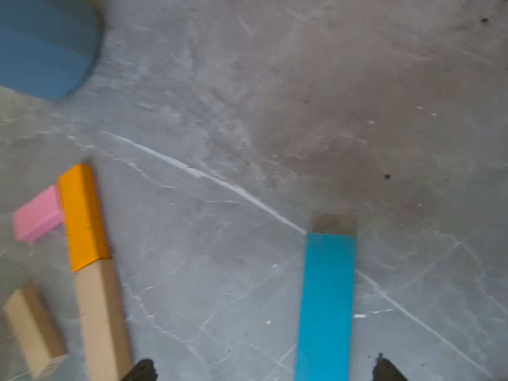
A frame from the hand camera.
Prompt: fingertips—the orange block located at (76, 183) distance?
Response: Around 24.2 cm.

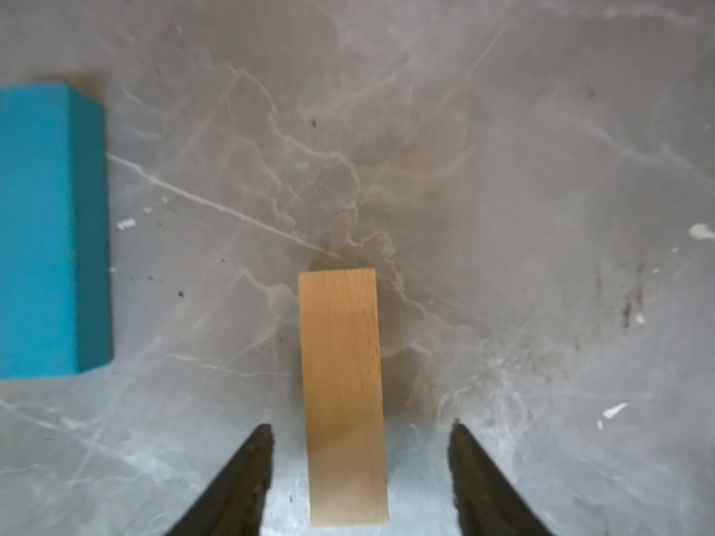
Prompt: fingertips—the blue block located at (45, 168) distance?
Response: Around 13.2 cm.

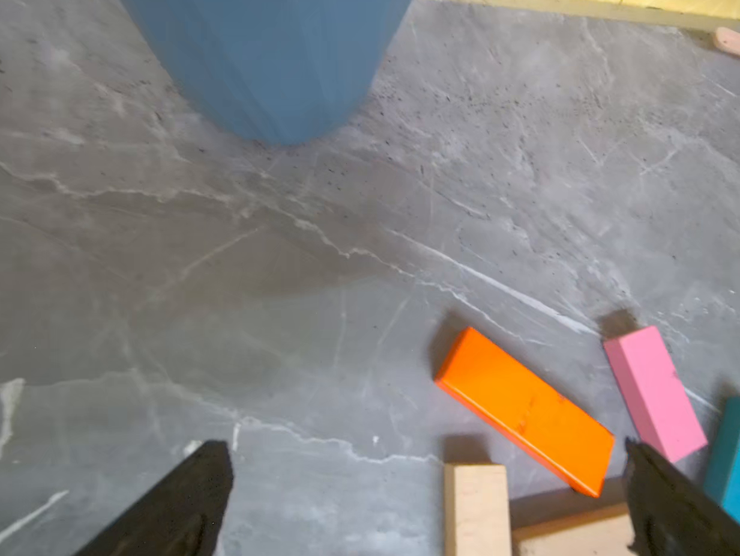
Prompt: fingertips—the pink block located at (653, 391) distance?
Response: Around 17.6 cm.

